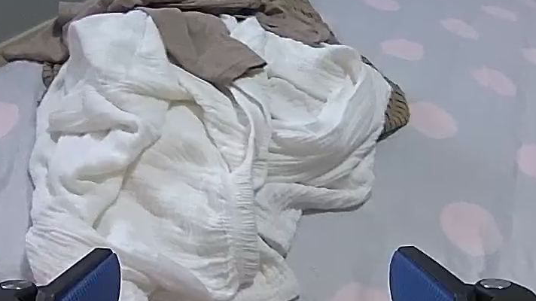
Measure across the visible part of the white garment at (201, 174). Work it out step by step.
True span ~ 32.9 cm
Edge pixels: (30, 163), (371, 186)
Span in pixels = sqrt((371 - 30)**2 + (186 - 163)**2) = 342 px
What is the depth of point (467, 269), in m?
0.476
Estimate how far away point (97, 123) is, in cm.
49.5
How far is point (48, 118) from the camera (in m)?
0.527
